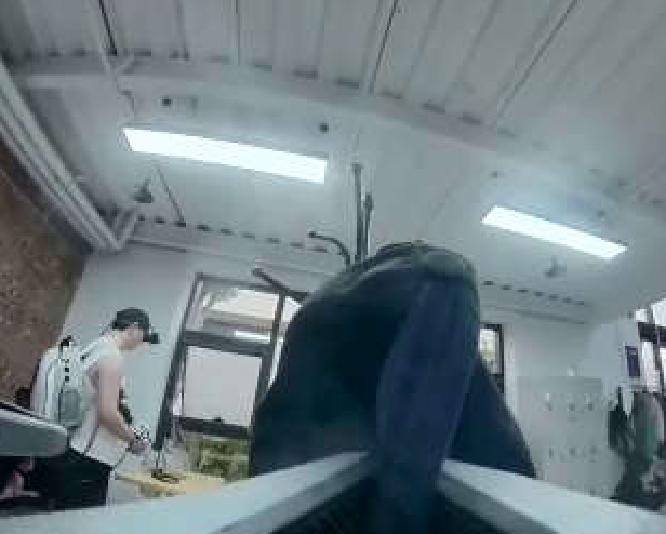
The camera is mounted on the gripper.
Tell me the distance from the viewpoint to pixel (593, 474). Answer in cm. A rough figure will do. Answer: Approximately 219 cm.
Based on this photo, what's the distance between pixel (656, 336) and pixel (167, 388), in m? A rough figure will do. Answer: Approximately 6.37 m.
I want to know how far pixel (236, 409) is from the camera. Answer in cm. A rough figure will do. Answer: Approximately 307 cm.
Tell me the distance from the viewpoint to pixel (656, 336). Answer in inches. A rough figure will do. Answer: Approximately 129 in.
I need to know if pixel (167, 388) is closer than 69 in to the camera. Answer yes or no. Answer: No.
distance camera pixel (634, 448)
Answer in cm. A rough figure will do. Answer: Approximately 239 cm.
